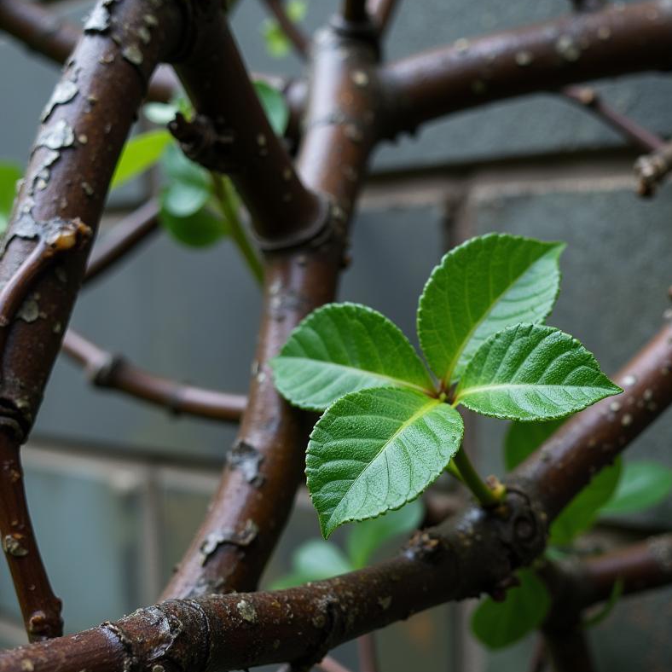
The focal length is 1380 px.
viewer distance to the thick brown branch at (620, 45):
523 millimeters.
